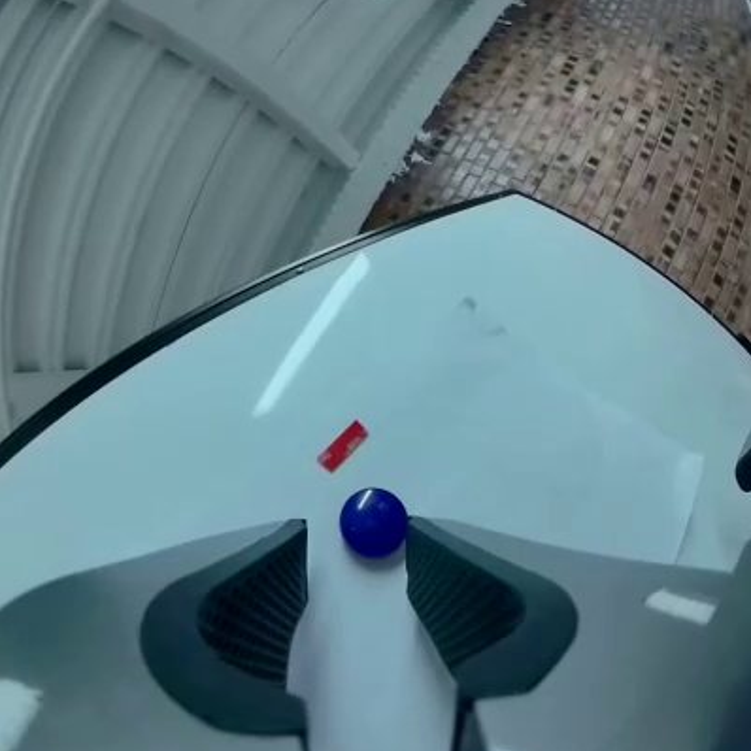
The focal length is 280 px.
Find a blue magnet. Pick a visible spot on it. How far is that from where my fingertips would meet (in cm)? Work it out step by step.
Where the fingertips would meet: pixel (379, 509), depth ≈ 11.0 cm
Blue magnet: pixel (374, 523), depth ≈ 10.2 cm
Ahead = object depth − fingertip depth = 10.2 − 11.0 = -0.8 cm
Right of the fingertips ≈ -0.2 cm
Down from the fingertips ≈ 0.2 cm
Distance = √(ahead² + right² + down²) = √((-0.8)² + (-0.2)² + 0.2²) = 0.8 cm
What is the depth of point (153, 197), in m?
0.891
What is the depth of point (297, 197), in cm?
140.3
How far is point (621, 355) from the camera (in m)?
0.188
